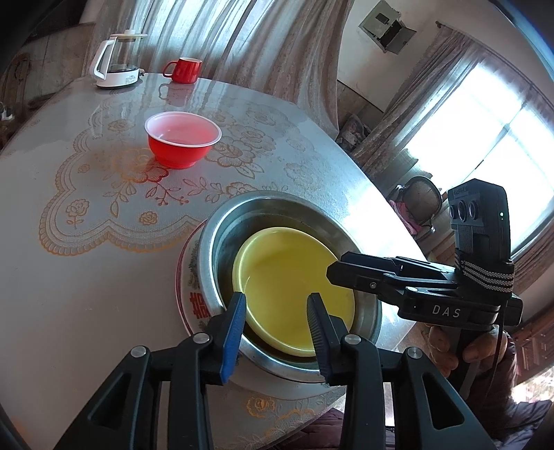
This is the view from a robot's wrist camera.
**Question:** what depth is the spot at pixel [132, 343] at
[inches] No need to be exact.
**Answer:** about 5 in

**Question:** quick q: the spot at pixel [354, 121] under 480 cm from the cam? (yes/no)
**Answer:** yes

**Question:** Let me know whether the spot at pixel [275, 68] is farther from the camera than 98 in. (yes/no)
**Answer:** no

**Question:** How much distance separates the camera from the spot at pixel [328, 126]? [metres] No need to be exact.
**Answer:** about 1.89 m

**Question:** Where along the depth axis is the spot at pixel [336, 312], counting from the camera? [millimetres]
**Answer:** about 180 mm

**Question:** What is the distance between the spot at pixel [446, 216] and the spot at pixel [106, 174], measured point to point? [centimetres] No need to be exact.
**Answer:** about 248 cm

